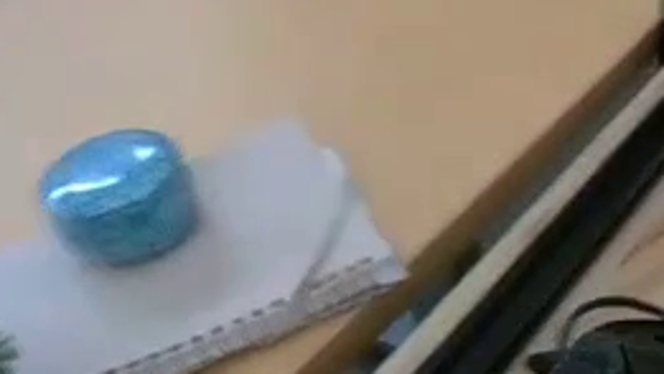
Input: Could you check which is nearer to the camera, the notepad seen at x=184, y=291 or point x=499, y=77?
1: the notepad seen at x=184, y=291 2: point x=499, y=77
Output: 1
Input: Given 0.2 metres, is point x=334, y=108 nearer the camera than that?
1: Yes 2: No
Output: 2
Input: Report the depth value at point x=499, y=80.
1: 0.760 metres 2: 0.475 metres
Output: 2
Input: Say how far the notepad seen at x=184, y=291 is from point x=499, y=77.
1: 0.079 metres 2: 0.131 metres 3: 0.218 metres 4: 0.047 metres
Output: 3
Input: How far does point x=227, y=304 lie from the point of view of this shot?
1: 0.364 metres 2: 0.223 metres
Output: 1
